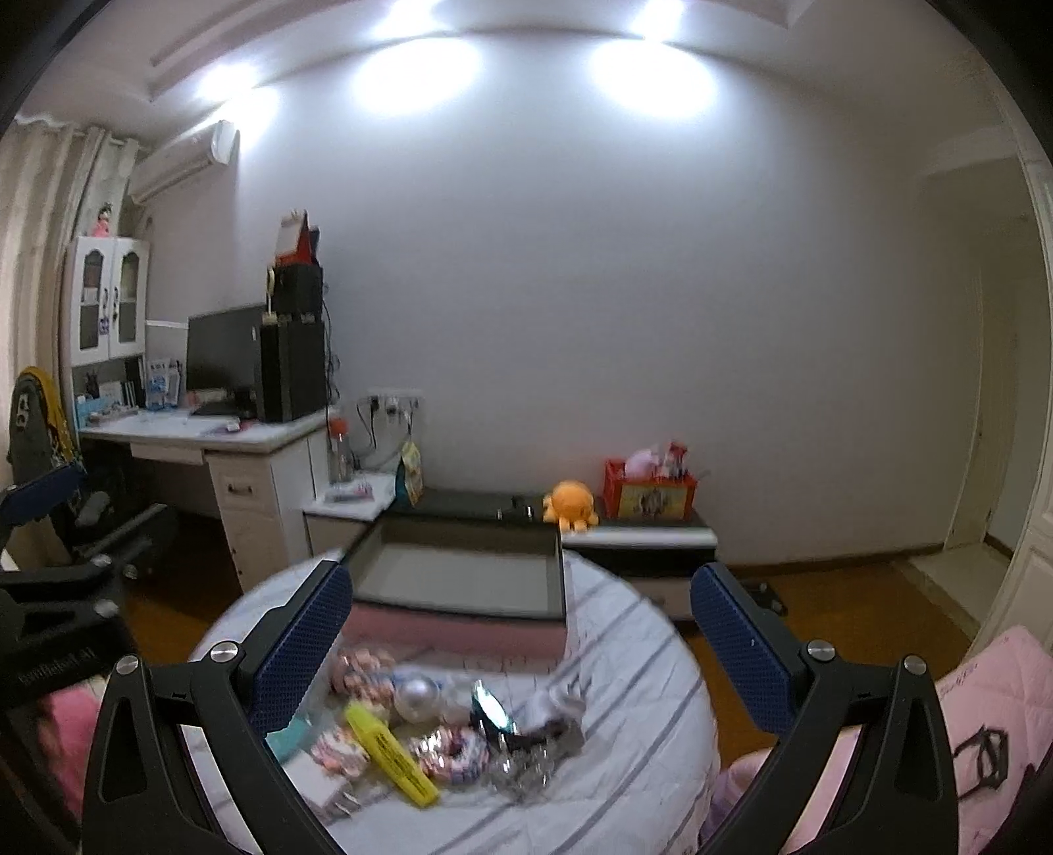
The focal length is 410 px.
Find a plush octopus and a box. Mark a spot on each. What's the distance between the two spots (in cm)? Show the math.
Plush octopus: pixel (568, 506), depth: about 133.6 cm
Box: pixel (459, 586), depth: about 51.2 cm
Difference in the image plane: about 24.5 cm
Depth difference = 133.6 - 51.2 = 82.4 cm
Total distance = sqrt(difference in the image plane^2 + depth difference^2) = sqrt(24.5^2 + 82.4^2) = 86.0 cm
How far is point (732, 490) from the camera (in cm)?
160.5
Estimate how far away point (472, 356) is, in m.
1.513
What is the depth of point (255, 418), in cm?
134.5
